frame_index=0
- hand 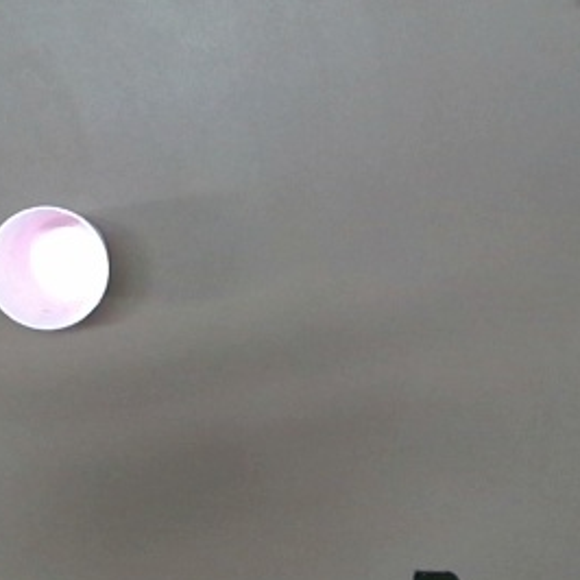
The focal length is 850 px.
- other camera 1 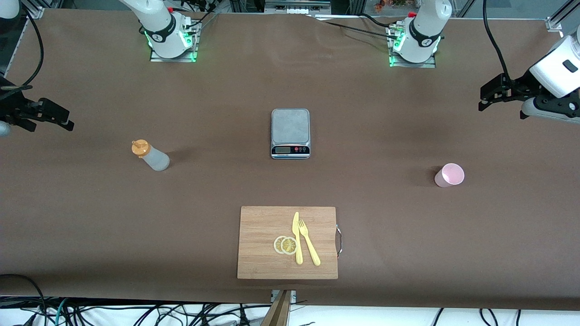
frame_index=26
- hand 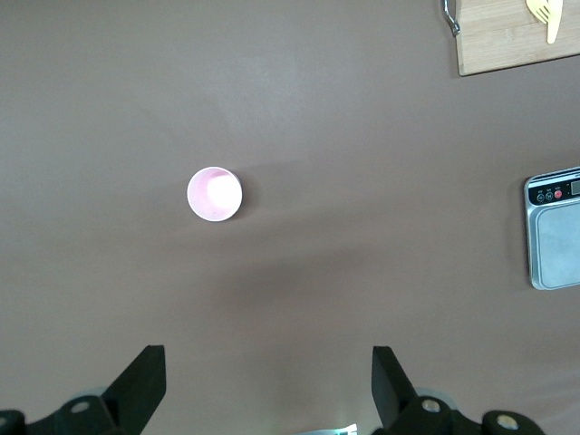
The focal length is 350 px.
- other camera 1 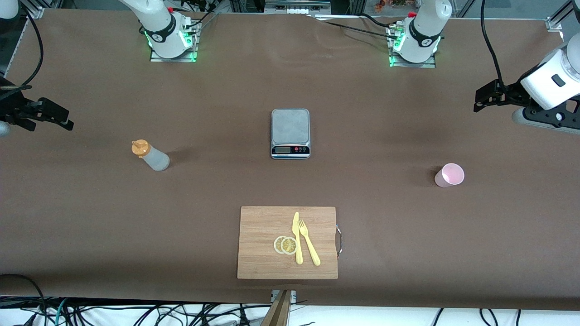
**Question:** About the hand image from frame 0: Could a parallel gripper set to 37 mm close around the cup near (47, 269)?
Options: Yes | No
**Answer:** No

